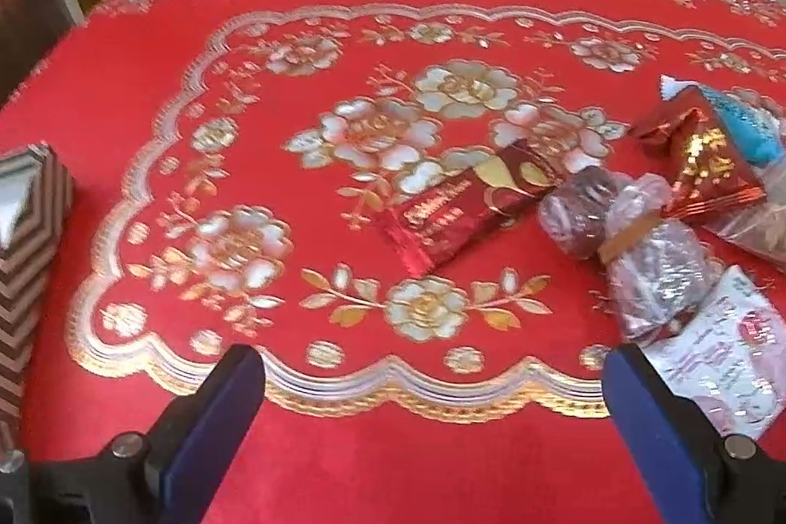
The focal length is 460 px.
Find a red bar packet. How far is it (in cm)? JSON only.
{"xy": [469, 208], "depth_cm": 19.3}
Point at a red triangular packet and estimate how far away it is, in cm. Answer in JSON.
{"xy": [702, 155], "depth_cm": 18.4}
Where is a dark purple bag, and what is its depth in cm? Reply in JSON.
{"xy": [577, 212], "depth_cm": 16.8}
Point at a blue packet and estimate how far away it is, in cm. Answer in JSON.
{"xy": [747, 125], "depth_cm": 20.9}
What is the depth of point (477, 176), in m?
0.20
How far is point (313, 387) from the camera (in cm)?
15.7
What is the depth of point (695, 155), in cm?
18.6
